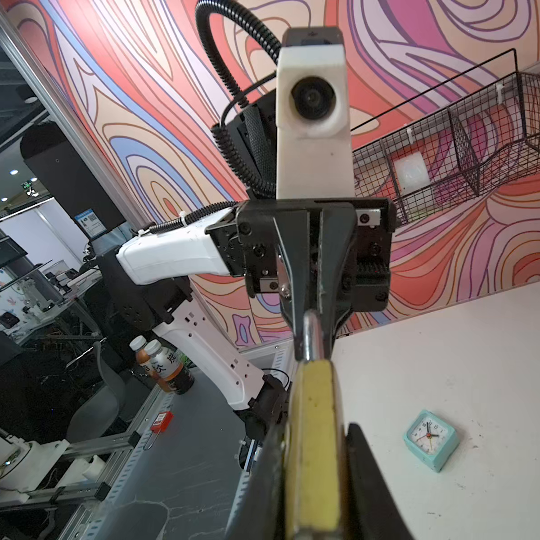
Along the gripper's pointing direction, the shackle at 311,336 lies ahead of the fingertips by 29 mm.
